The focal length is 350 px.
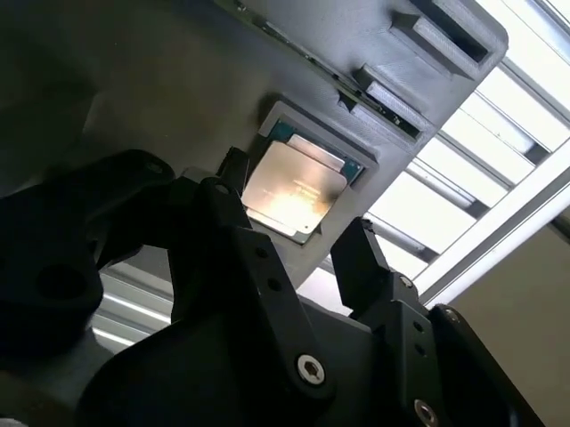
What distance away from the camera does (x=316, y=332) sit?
0.264ft

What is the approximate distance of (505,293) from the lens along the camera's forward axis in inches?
51.60

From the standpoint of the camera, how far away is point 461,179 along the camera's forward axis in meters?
0.191

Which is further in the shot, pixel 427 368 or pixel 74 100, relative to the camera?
pixel 74 100

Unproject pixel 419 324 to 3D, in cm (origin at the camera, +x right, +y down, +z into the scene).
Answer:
(3.7, 3.0, 9.4)

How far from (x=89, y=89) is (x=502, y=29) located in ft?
0.581

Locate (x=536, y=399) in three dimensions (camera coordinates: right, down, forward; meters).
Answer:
(1.270, 0.943, 1.757)

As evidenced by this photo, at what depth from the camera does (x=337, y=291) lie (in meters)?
0.233

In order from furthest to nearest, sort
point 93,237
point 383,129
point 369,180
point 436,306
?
point 369,180 > point 383,129 > point 436,306 > point 93,237

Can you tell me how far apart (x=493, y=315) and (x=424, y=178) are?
1.466 metres

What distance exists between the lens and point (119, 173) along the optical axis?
9.3cm

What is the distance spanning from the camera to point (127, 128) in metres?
0.166

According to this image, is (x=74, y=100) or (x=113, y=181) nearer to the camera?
(x=113, y=181)

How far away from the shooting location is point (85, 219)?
7.5 centimetres

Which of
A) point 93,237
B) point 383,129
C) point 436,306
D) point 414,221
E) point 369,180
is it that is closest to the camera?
point 93,237

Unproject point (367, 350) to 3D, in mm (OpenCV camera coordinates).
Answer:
(20, 33, 84)

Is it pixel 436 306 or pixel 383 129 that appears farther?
pixel 383 129

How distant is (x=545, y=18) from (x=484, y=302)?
142.0cm

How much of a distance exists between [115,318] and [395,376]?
0.225m

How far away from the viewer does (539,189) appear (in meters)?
0.194

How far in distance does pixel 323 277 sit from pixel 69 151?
160 millimetres

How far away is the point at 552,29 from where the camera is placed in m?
0.153

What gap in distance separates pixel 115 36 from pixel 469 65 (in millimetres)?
142
